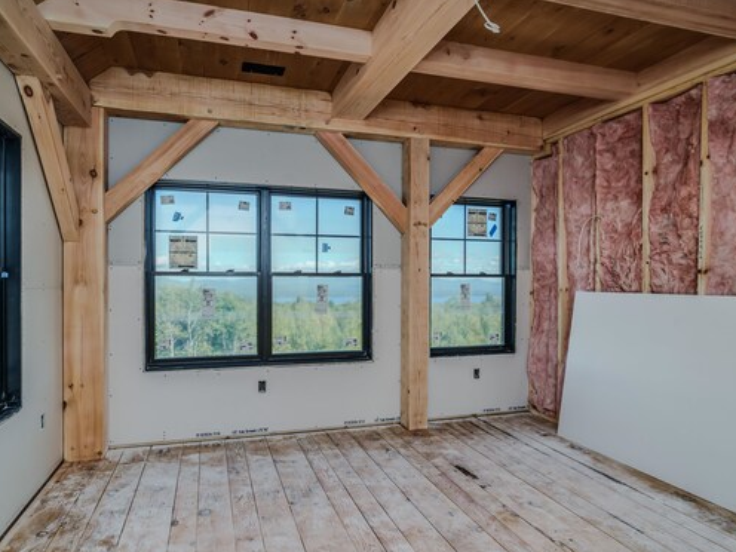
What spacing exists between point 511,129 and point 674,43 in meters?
1.38

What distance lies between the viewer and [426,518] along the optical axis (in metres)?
2.51

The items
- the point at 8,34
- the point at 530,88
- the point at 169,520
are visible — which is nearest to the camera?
the point at 8,34

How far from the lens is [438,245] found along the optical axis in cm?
437

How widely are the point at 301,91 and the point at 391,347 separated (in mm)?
2293

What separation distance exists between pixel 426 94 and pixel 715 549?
3.38 meters

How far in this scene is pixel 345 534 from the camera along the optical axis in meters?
2.31

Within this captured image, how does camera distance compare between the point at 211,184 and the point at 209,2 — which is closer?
the point at 209,2

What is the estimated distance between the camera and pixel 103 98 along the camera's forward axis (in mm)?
3080

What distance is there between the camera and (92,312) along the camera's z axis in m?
3.06

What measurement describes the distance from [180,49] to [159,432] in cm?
278

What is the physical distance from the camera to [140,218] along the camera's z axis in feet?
11.1

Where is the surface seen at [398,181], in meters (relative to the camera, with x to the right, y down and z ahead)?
(0.26, -0.85, 4.14)

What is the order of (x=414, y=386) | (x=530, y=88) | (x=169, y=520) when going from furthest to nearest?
(x=414, y=386)
(x=530, y=88)
(x=169, y=520)

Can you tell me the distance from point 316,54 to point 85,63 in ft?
5.05

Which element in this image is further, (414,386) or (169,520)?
(414,386)

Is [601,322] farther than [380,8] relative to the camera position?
Yes

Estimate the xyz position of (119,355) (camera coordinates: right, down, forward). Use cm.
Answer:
(-192, 61, 331)

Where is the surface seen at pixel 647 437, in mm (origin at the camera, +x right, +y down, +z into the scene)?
(1898, 1105, 3243)

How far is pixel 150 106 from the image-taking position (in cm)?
319

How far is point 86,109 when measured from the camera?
299cm

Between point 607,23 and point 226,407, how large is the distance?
3678 mm

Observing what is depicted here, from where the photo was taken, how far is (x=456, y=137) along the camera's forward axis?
4.09 metres
